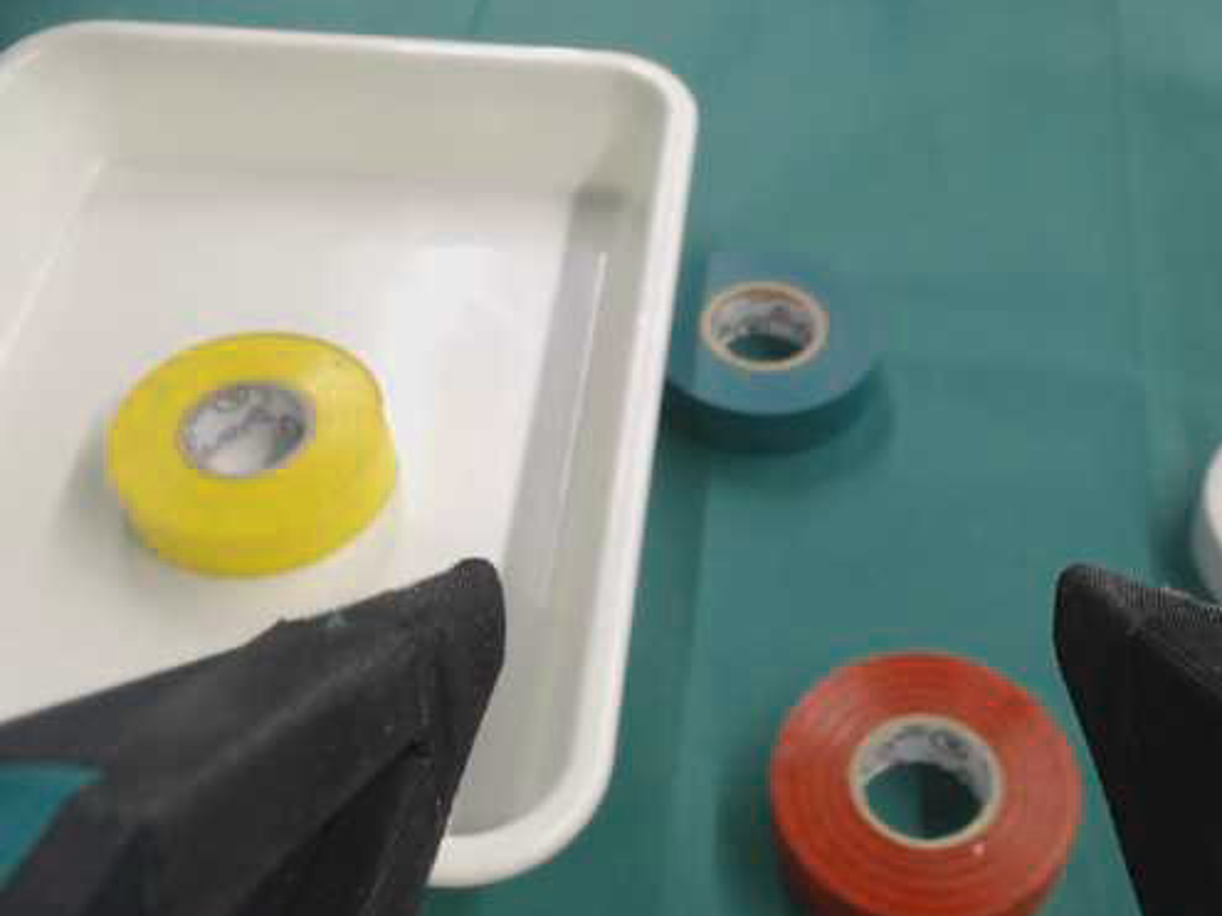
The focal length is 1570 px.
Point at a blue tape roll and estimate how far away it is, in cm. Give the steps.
Pixel: (786, 401)
Edge pixels: (693, 332), (869, 391)
Apparent size = sqrt((869 - 693)^2 + (391 - 332)^2) = 186 px
Physical size ≈ 5.5 cm
Depth = focal length * physical size / apparent size = 1570 * 5.5 / 186 = 46.4 cm
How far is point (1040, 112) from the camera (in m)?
0.567
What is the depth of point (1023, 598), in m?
0.432
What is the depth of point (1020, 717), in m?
0.385
